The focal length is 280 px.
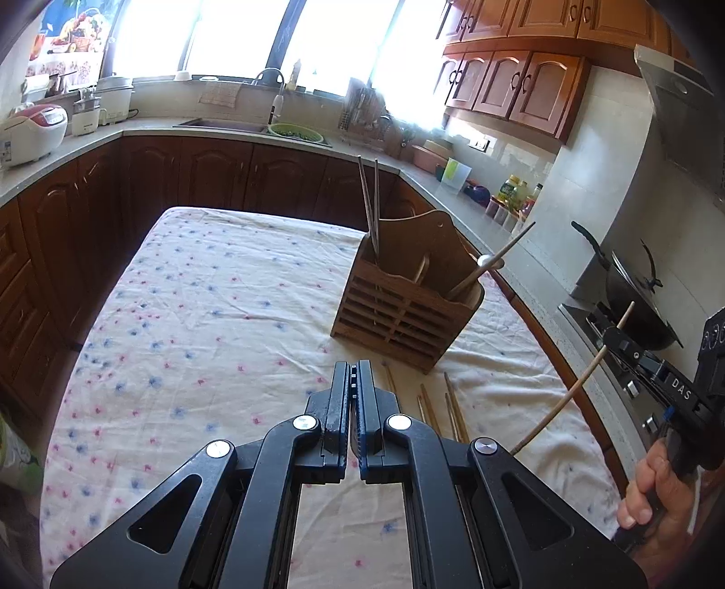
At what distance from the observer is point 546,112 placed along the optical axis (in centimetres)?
70.2

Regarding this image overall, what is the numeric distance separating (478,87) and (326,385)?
157.8cm

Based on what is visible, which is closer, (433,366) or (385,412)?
(385,412)

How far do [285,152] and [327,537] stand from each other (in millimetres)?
1316

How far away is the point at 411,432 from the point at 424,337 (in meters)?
0.26

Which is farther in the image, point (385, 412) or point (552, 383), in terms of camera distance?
point (552, 383)

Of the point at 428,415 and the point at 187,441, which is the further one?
the point at 428,415

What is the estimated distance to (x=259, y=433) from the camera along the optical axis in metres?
0.23

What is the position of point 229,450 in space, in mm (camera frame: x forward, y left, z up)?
(63, 33, -41)

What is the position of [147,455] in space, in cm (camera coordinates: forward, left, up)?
(16.6, 17.5, -13.7)

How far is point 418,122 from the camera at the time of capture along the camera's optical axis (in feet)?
5.35

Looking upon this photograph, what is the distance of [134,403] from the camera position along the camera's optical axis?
196mm

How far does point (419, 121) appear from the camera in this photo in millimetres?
1630

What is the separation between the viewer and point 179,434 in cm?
19.6

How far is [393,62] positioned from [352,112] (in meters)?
0.68

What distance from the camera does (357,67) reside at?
56.23 inches

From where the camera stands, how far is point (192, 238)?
0.42 metres

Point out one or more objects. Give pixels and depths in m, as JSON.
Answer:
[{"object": "spoon", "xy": [487, 265], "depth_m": 0.297}, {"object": "slatted wooden utensil holder", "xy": [403, 308], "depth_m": 0.308}, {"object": "floral tablecloth", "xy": [217, 308], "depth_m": 0.328}]
